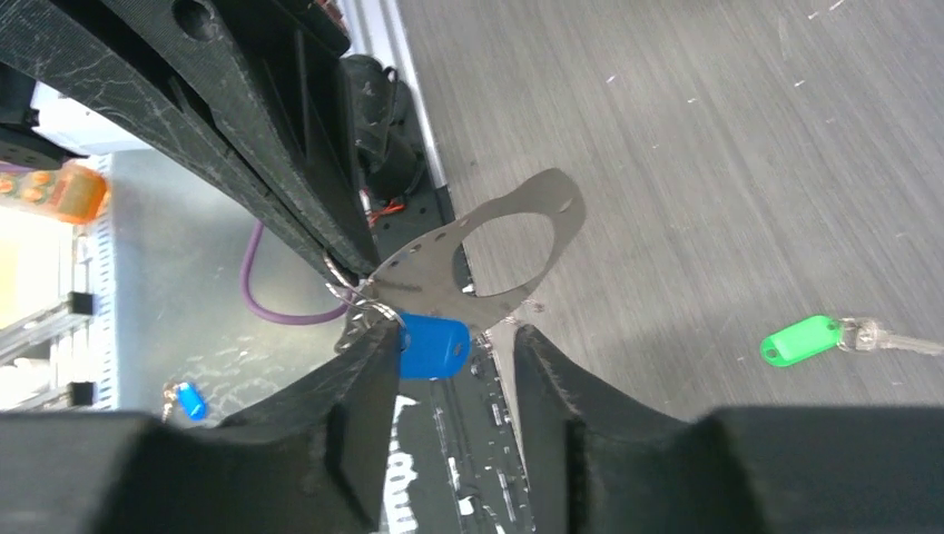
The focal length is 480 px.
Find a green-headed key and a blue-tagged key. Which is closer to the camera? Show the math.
Green-headed key: pixel (807, 338), depth ≈ 31.9 cm
Blue-tagged key: pixel (434, 338), depth ≈ 16.0 cm
Compare the depths: 16.0 < 31.9
Closer to the camera: blue-tagged key
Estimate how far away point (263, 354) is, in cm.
49.3
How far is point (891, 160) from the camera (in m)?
0.324
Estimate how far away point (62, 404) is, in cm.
56.2
